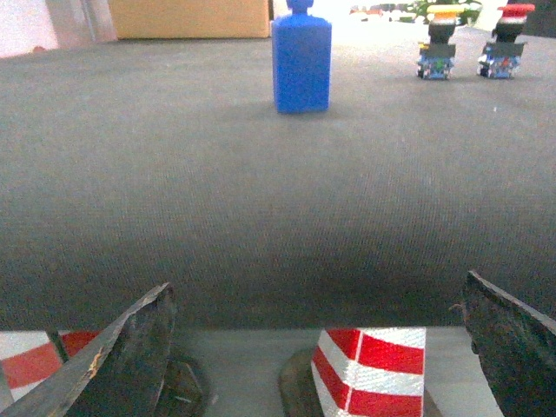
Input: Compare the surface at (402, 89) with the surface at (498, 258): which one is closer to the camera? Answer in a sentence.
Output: The surface at (498, 258) is nearer the lens.
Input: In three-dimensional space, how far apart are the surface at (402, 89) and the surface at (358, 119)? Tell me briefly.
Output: Around 0.12 m, point to point.
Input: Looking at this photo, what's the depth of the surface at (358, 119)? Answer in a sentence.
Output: I'd estimate 0.28 m.
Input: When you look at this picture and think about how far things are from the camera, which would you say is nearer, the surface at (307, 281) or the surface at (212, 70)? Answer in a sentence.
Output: The surface at (307, 281) is nearer.
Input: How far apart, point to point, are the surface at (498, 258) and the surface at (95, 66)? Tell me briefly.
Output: ~0.63 m
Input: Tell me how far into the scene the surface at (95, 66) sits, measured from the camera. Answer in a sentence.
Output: I'd estimate 0.57 m.
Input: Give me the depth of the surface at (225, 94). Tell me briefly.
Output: About 0.37 m.
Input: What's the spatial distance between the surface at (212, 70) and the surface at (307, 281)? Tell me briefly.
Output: 0.43 m or so.
